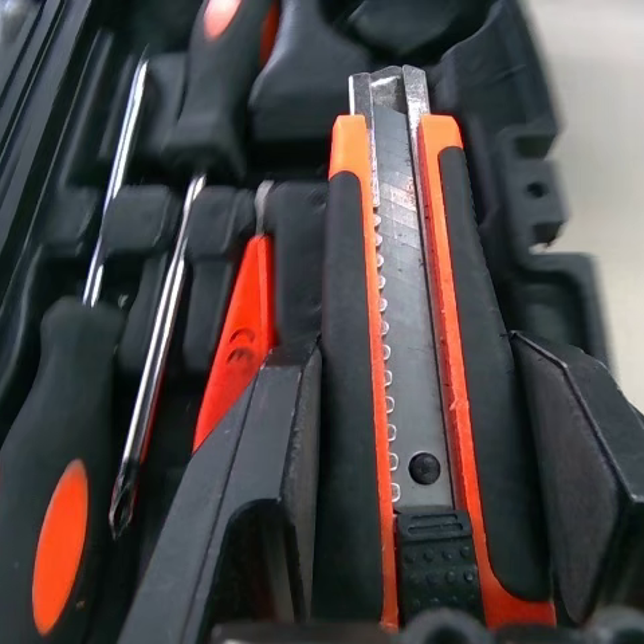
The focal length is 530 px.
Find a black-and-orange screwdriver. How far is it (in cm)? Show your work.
Position in the image: (28, 576)
Edge pixels: (8, 434), (113, 461)
Span in the image = √((113 - 8)² + (461 - 434)²) = 108 px
Actual span ≈ 2.2 cm
Depth = focal length × actual span / span in the image = 530 × 2.2 / 108 = 10.8 cm
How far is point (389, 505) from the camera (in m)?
0.077
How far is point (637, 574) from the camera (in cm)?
6.1
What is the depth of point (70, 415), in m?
0.112
